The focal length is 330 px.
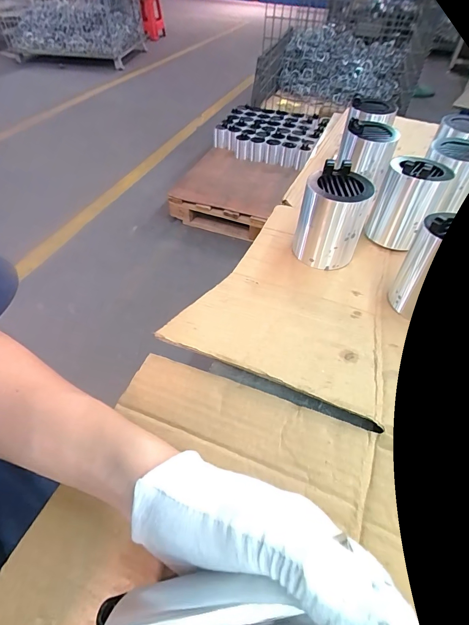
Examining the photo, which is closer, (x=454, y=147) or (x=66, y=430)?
(x=66, y=430)

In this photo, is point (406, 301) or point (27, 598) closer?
point (27, 598)

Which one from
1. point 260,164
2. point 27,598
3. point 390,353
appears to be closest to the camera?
point 27,598

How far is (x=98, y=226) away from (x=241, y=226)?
0.852 m

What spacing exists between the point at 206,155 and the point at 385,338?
2.147 meters

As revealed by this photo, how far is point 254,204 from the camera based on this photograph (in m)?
1.717

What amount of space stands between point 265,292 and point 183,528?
320mm

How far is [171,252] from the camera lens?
174.5 cm

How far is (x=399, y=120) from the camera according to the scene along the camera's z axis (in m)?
0.886

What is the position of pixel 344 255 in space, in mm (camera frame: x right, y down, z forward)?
(158, -81, 476)

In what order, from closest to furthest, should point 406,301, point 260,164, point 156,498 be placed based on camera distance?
point 156,498 → point 406,301 → point 260,164

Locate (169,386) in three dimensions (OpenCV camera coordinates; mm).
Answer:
(-56, 64, 288)

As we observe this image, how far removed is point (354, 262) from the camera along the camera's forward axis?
500mm

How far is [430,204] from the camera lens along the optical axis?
0.483m

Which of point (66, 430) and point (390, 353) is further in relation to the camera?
point (390, 353)

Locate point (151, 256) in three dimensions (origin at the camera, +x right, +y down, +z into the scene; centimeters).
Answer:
(-43.9, -29.7, 175.5)

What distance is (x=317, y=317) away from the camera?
0.386 metres

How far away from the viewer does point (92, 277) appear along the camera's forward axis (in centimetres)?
160.8

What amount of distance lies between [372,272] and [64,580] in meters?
0.476

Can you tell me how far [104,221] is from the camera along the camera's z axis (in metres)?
1.978

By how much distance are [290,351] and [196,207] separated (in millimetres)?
1580

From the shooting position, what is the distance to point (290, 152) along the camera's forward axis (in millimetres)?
1999

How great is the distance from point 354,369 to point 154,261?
5.027 ft
